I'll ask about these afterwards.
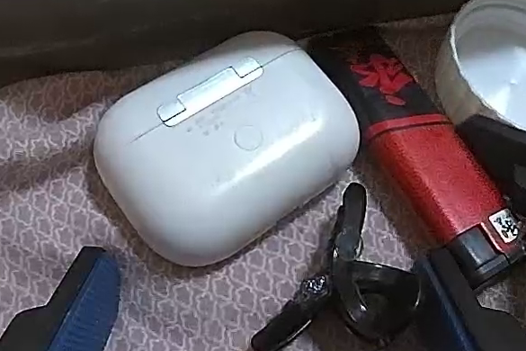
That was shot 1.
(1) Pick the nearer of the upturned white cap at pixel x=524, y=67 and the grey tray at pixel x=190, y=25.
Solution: The grey tray.
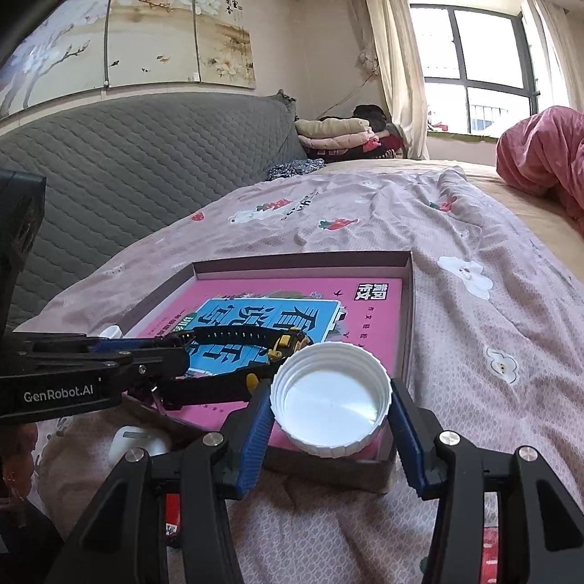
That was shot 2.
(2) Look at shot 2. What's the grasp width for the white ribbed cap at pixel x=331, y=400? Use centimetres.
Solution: 4.9 centimetres.
